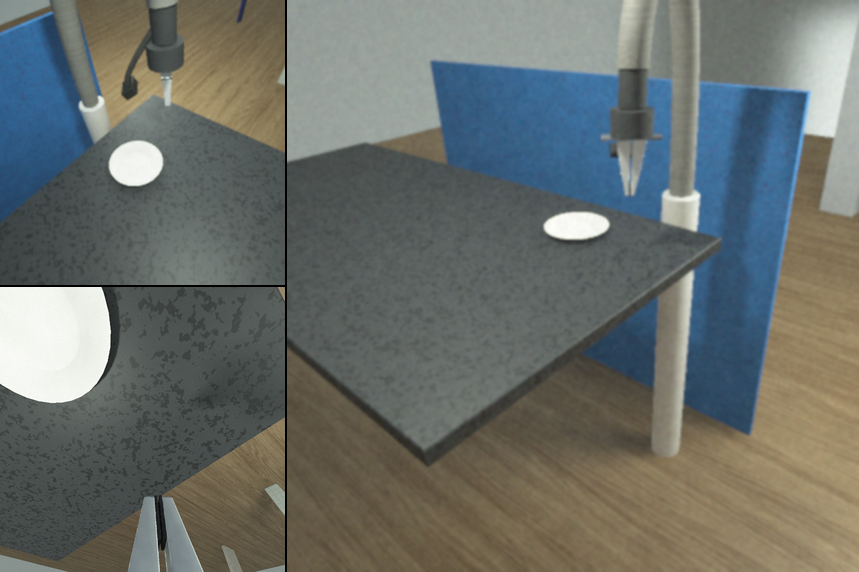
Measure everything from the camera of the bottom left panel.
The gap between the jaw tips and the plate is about 0.171 meters.
